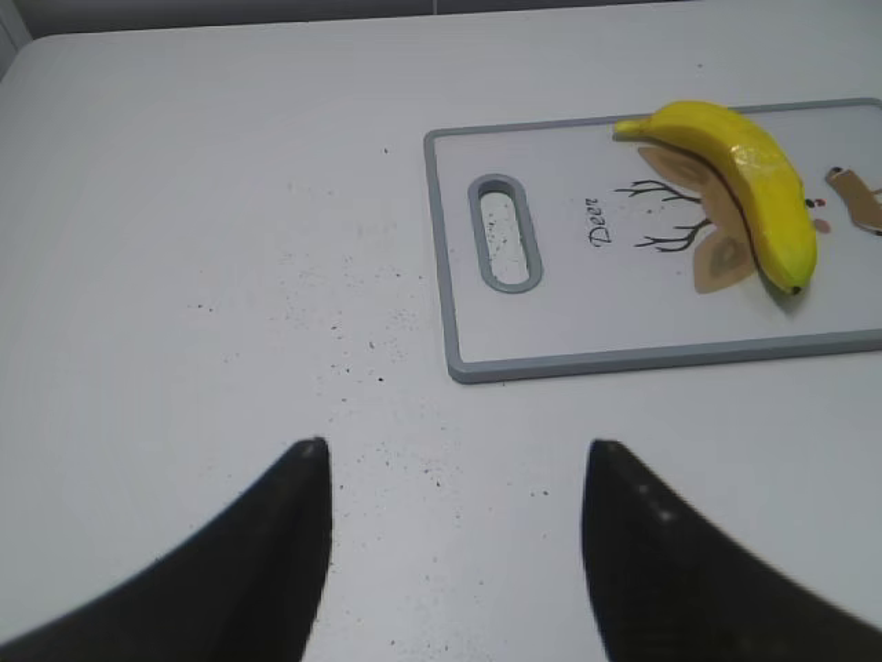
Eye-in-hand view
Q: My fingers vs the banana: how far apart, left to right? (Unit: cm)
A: Right by 19.3 centimeters.
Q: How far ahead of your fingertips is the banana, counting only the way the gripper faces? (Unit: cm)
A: 35.6 centimeters.
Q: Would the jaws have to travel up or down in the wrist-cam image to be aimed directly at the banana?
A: Up.
